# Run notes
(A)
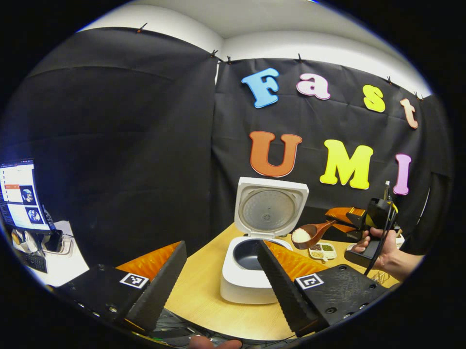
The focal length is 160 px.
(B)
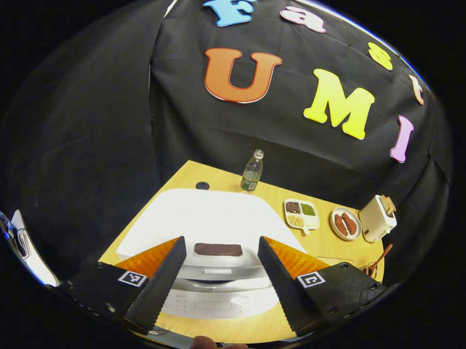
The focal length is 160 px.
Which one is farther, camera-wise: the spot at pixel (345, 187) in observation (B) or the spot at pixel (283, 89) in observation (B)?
spot at pixel (345, 187) in observation (B)
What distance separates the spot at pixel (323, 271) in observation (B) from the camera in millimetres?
67
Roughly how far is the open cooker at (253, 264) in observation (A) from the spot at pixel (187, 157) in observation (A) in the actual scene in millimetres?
657
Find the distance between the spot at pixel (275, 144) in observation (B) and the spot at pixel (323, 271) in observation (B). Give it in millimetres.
607
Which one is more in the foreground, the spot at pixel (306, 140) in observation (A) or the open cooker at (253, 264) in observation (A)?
open cooker at (253, 264) in observation (A)
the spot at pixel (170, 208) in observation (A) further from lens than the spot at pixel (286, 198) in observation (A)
yes
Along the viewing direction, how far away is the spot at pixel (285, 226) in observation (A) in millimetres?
484
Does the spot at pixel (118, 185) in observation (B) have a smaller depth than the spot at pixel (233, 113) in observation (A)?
yes
